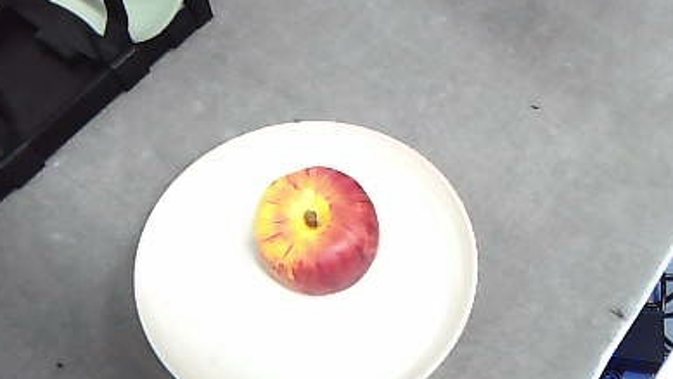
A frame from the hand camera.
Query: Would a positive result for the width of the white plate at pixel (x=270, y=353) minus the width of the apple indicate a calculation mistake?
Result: no
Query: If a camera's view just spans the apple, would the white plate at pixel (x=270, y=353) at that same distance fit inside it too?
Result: no
